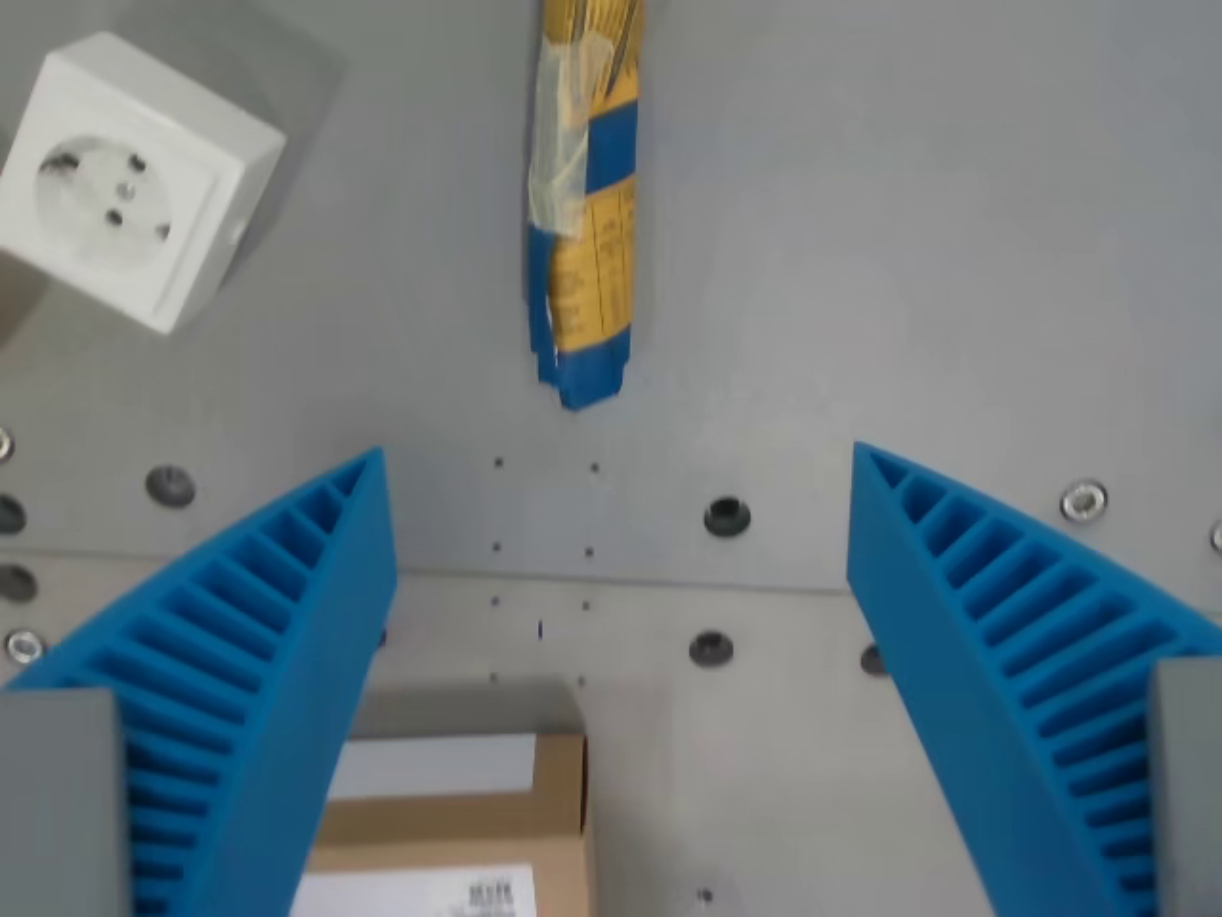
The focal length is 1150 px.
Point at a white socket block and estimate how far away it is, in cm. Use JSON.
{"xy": [138, 172], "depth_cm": 35.1}
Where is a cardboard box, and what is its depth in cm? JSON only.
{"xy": [440, 826], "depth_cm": 43.5}
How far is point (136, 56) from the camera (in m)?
0.362
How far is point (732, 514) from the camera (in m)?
0.443
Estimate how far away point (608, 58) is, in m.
0.344
